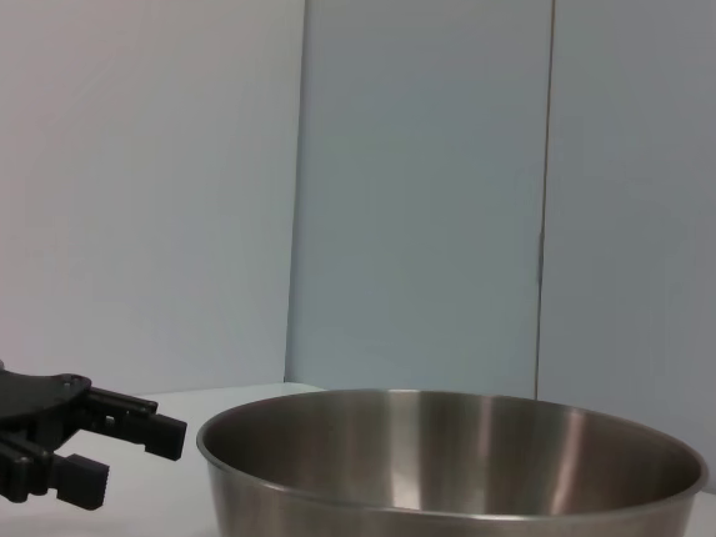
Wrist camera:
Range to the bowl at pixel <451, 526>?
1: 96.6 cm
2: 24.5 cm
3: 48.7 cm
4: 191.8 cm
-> 2
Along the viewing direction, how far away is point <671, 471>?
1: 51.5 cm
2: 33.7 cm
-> 2
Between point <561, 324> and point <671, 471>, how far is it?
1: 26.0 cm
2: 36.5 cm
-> 2
